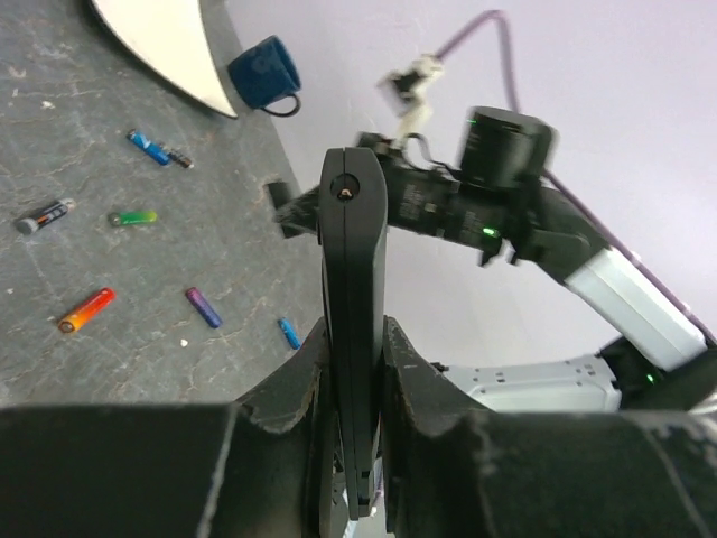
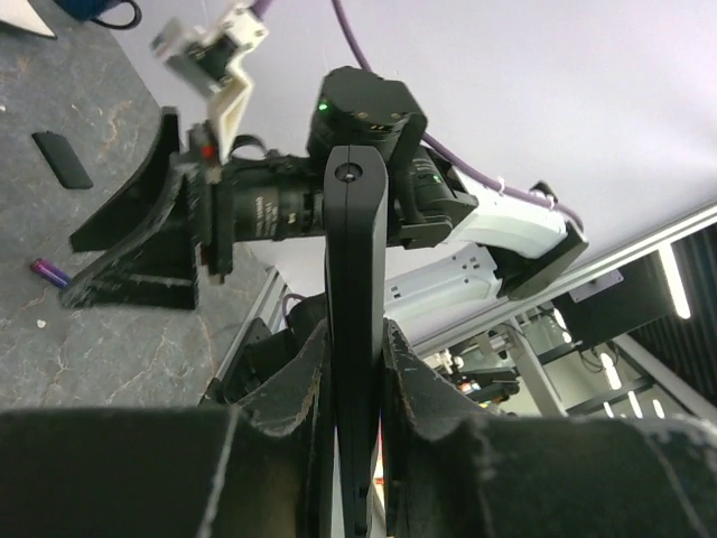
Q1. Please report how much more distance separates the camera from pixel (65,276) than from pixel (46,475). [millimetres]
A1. 318 mm.

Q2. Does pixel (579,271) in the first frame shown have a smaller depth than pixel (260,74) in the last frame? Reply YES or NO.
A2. YES.

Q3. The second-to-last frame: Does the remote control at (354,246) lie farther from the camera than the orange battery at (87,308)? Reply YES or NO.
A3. NO.

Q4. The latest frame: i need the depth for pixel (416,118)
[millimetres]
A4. 277 mm.

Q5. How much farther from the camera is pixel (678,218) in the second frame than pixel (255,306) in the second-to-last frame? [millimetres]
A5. 347 mm.

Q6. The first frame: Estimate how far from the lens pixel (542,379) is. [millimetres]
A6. 501 mm.

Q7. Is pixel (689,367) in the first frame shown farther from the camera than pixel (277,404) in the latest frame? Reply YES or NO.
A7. YES.

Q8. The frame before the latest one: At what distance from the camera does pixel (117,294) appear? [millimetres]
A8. 313 mm.

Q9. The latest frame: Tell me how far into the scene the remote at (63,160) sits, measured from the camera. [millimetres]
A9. 418 mm.

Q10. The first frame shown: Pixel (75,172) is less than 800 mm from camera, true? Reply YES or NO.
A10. YES.

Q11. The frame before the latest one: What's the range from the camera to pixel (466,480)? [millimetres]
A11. 35 mm.

